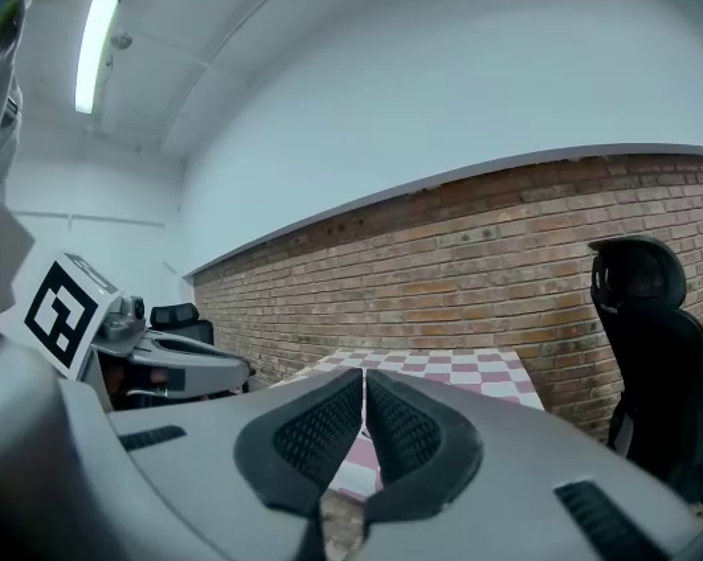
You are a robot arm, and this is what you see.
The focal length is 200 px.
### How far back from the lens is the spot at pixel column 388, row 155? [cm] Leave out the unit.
71.1

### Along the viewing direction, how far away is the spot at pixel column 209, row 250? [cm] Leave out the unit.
158.7

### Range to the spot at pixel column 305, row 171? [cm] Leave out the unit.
94.6

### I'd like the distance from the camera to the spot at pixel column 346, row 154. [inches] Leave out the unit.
32.0

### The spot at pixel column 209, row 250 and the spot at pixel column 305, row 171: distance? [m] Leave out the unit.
1.245

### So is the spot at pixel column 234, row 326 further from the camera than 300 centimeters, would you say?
nope

